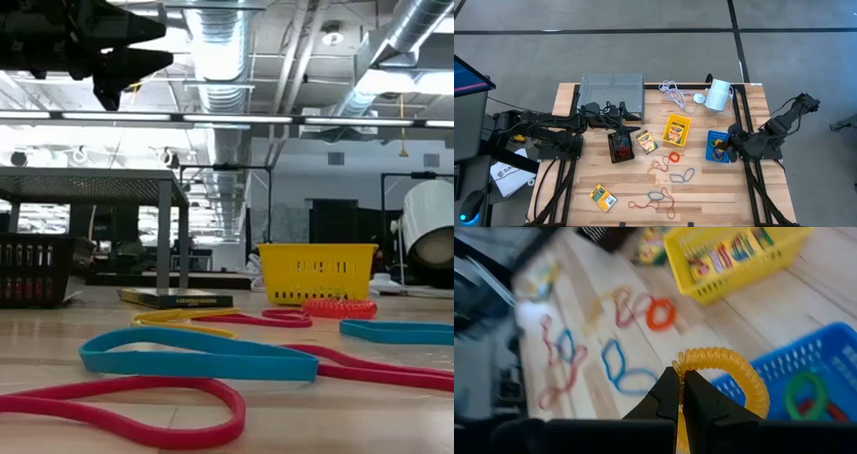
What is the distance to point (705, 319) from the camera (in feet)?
0.984

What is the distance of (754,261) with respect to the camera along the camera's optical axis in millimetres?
242

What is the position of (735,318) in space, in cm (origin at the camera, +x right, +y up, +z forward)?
(10.5, 2.9, 27.8)

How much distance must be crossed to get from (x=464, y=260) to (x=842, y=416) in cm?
83.6

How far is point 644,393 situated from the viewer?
0.995 feet

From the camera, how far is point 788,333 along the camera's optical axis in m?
0.241

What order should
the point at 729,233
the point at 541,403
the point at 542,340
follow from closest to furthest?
the point at 729,233
the point at 541,403
the point at 542,340

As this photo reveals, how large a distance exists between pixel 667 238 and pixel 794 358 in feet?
0.758

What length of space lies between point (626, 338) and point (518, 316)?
0.383 metres

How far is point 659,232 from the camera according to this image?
1.312 ft

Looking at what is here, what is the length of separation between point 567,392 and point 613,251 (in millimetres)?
297

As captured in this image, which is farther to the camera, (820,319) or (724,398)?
(820,319)

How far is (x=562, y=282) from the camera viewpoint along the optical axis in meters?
0.522

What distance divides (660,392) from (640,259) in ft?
1.205

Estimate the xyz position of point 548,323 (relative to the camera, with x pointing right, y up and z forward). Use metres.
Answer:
(-0.245, 0.038, 0.489)

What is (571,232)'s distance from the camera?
1.967ft

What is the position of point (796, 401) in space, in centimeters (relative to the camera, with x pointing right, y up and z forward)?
(14.2, -6.1, 21.2)

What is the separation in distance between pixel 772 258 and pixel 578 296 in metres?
0.377

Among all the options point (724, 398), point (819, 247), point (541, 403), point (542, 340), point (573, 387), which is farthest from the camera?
point (542, 340)

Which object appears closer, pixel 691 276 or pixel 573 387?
pixel 691 276

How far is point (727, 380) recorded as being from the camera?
20.3cm

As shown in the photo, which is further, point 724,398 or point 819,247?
point 819,247

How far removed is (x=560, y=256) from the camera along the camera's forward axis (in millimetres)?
577
